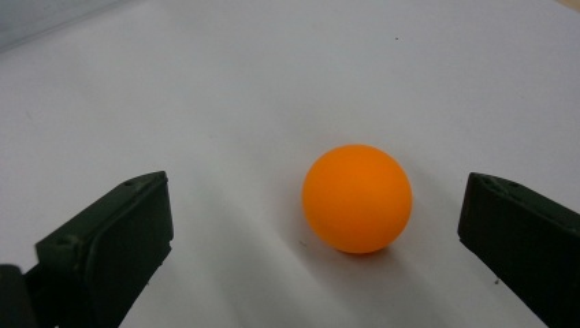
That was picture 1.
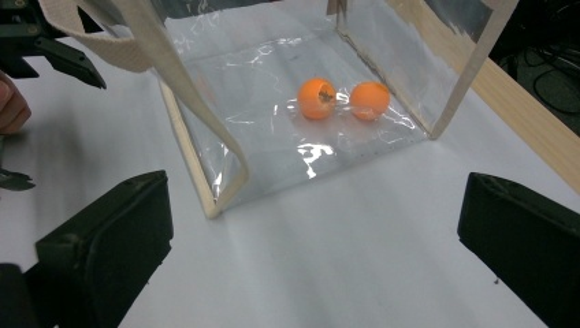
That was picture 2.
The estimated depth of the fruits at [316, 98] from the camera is 29.8cm.
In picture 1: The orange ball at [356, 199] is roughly 3.8cm across.
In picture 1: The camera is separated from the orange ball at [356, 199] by 9.5cm.
